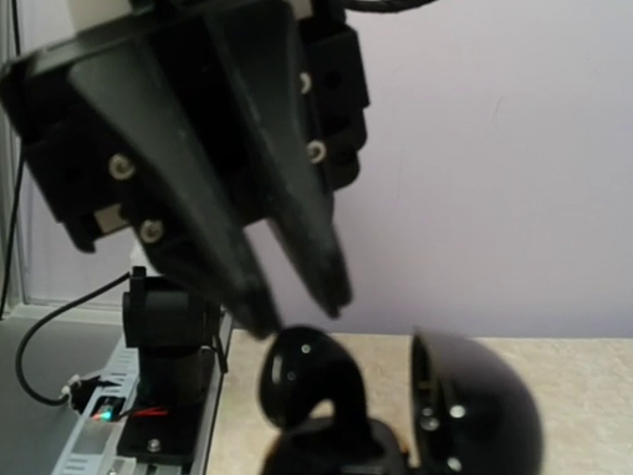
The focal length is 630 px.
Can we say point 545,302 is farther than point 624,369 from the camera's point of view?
Yes

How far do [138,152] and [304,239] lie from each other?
4.1cm

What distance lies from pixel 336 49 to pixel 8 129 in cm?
68.1

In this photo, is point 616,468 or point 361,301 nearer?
point 616,468

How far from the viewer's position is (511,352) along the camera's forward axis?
77.3cm

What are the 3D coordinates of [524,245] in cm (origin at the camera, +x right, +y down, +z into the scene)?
(27.7, 1.1, 82.4)

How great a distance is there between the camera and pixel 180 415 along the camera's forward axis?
1.936 ft

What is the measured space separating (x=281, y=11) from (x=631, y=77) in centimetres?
74.7

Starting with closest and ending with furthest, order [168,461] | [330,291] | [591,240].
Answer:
[330,291] < [168,461] < [591,240]

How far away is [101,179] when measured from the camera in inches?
6.96

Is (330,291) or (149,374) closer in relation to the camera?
(330,291)

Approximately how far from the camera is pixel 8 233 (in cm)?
77.1

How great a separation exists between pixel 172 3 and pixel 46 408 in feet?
1.763

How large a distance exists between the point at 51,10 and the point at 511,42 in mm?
558

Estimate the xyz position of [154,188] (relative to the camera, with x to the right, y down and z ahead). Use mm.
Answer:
(-34, -10, 131)

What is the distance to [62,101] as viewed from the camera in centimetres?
15.6

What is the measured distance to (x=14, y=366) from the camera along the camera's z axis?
2.166 feet

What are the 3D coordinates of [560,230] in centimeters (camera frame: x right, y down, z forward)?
(32.7, -0.9, 82.0)

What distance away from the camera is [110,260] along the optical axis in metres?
0.817

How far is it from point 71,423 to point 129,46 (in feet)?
1.712

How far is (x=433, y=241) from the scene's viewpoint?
0.817 m

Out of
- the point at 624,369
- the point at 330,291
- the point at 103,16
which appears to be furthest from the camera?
the point at 624,369

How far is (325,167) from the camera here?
0.591 ft
